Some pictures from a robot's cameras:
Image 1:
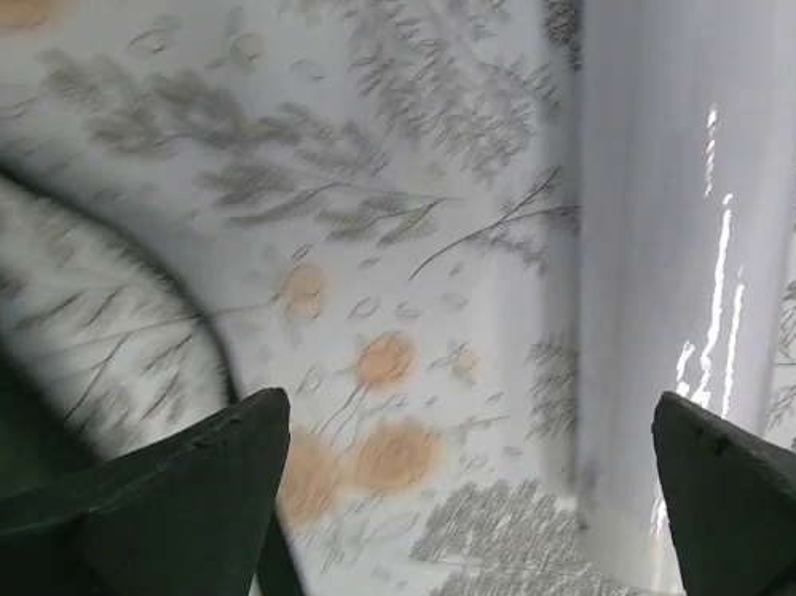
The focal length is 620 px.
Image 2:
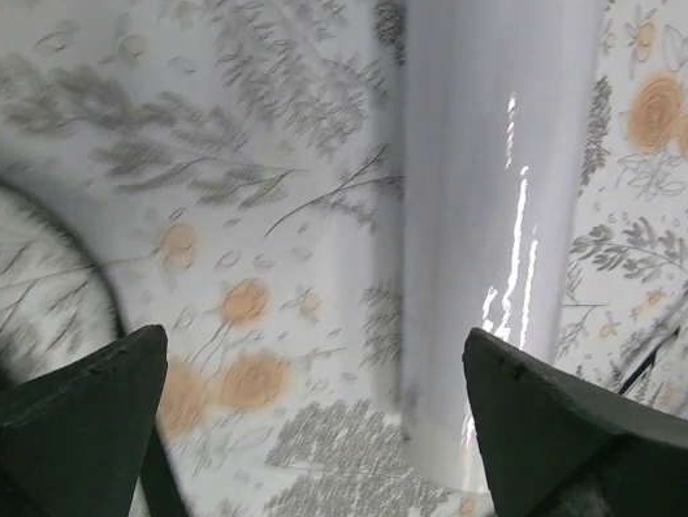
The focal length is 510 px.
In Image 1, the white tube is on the right.
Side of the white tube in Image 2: right.
